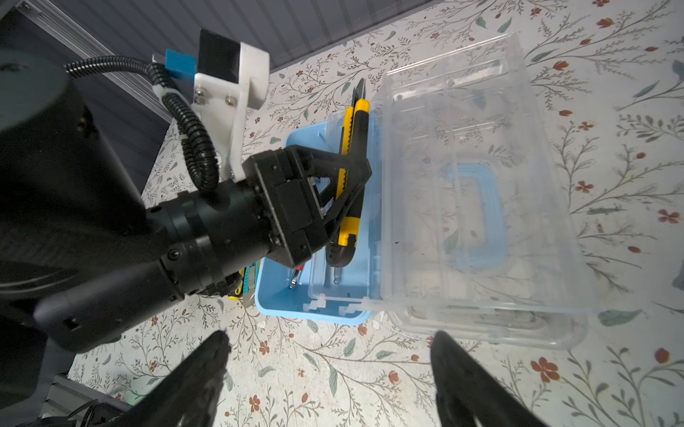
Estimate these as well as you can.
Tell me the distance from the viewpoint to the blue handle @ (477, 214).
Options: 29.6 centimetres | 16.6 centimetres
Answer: 29.6 centimetres
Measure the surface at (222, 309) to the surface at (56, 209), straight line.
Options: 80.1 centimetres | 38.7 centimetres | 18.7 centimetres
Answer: 38.7 centimetres
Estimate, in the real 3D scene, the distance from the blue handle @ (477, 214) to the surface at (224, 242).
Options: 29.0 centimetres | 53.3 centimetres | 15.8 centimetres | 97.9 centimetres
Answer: 29.0 centimetres
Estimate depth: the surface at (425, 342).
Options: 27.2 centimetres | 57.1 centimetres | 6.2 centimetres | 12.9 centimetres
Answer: 27.2 centimetres
